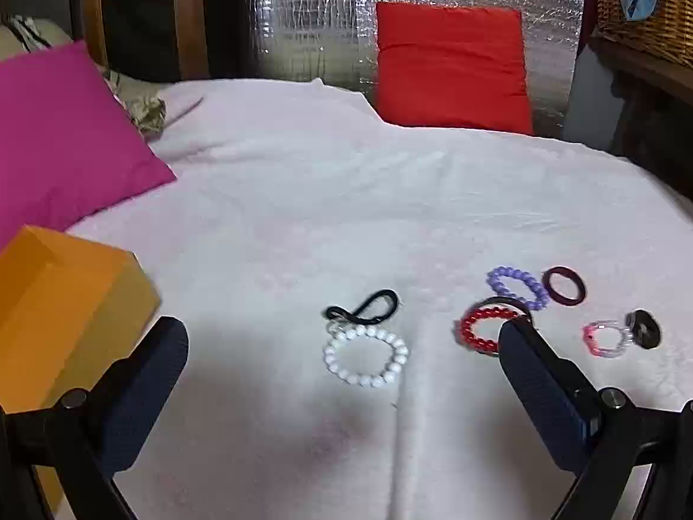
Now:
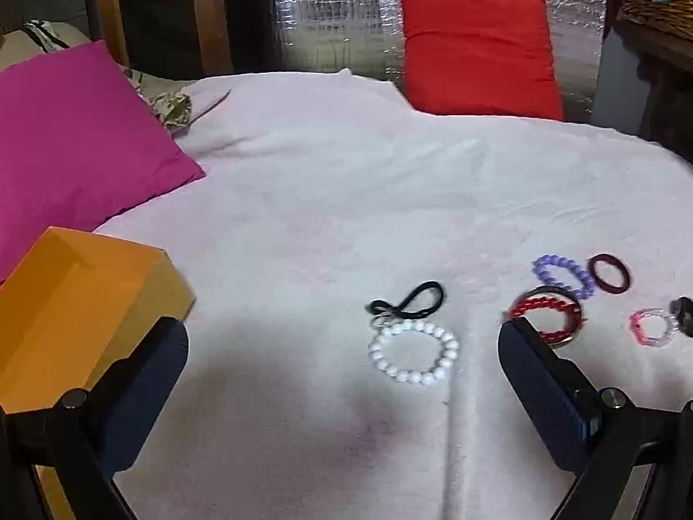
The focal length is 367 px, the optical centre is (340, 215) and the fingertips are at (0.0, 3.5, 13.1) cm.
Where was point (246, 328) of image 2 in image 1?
[212, 330]
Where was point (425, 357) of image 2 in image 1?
[376, 361]
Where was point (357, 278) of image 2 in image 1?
[318, 284]
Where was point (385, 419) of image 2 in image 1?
[336, 419]
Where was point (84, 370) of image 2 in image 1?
[55, 368]
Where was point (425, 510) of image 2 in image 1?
[373, 508]
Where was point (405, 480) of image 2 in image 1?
[355, 478]
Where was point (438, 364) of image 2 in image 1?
[388, 368]
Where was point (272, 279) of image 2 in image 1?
[237, 284]
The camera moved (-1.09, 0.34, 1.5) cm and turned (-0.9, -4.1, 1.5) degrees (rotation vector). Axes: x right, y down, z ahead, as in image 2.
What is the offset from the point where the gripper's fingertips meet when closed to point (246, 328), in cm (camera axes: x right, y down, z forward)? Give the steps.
In image 1: (212, 330)
Lens distortion: small
With the camera's turn undone = (212, 330) rotated by (0.9, 4.1, -1.5) degrees = (244, 324)
Shift in y = 324 - 328 = -4 px, too small to triangulate
Depth: about 28.7 cm
Right of the camera: about -7.7 cm
Down from the camera: about 9.4 cm
From the fingertips = (right, down, depth) - fingertips = (-7.7, 9.4, 28.7) - (0.0, 3.5, 13.1) = (-7.7, 5.9, 15.6) cm
Between the fingers? no
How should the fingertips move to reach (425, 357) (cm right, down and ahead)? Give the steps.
In image 1: (376, 361)
Lens distortion: too large to triangulate
Depth: about 25.3 cm
Right of the camera: about 6.4 cm
Down from the camera: about 10.6 cm
From the fingertips = (right, down, depth) - fingertips = (6.4, 10.6, 25.3) - (0.0, 3.5, 13.1) = (6.4, 7.1, 12.2) cm
Between the fingers? no
